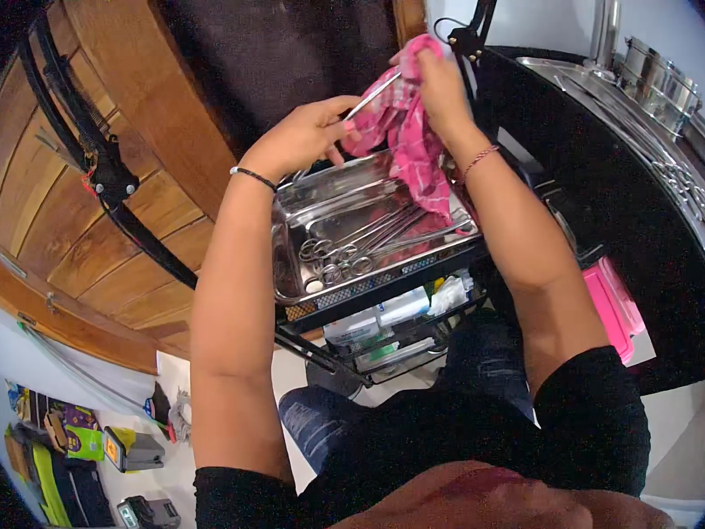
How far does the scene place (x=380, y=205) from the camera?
0.47 m

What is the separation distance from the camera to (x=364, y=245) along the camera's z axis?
0.38 metres

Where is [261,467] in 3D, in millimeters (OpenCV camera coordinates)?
(-90, 193, 196)

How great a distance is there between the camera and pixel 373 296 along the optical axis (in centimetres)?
31.9

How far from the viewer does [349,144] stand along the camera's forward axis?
1.153ft

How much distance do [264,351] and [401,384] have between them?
85.7cm

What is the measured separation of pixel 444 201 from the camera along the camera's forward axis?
388 millimetres

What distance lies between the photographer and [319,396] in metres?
0.57

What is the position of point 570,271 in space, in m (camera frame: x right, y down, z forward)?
(0.228, 0.006, 0.216)

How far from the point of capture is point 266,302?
25.5 cm

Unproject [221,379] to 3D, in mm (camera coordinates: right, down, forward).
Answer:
(-123, 106, 214)

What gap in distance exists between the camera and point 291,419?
54.6 centimetres

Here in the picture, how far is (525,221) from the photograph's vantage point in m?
0.24
